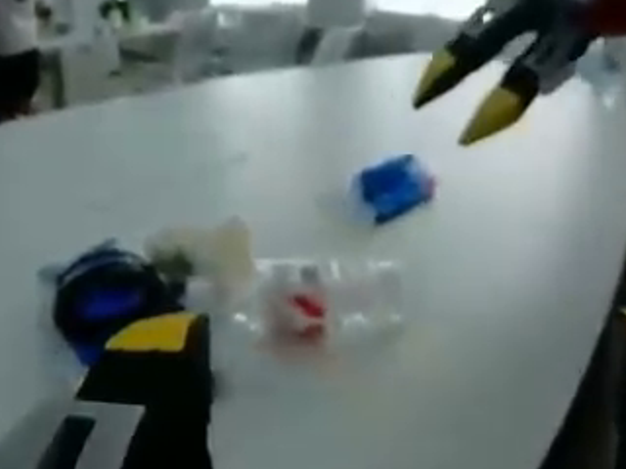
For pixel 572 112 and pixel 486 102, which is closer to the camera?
pixel 486 102

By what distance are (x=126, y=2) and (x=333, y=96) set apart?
280.7cm

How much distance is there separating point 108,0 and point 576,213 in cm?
361.9

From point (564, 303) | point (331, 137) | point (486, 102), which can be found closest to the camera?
point (486, 102)

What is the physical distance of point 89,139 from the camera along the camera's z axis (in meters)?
0.743

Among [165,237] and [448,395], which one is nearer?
[448,395]

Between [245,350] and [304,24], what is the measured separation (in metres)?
2.624

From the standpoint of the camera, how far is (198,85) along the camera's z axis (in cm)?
115.3

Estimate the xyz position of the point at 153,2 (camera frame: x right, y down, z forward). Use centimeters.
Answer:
(-260.4, -323.8, 525.4)

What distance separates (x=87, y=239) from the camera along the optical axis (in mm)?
453

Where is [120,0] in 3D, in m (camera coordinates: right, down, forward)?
(-1.698, -1.739, 2.758)

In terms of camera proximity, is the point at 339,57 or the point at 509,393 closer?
the point at 509,393

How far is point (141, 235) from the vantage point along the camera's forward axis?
1.536 feet

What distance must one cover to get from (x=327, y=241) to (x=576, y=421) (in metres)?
0.314

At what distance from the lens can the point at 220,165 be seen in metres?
0.652

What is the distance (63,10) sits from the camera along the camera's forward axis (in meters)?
4.229

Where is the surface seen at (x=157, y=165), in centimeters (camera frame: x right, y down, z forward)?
(-26.0, -10.1, 64.7)

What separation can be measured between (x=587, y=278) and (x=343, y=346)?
0.886 feet

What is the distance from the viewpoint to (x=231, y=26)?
261.3 cm

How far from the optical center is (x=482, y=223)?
487 mm

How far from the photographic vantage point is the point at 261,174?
24.36 inches

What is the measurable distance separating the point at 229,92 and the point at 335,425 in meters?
0.991

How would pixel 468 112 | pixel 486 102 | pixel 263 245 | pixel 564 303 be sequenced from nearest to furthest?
1. pixel 486 102
2. pixel 564 303
3. pixel 263 245
4. pixel 468 112
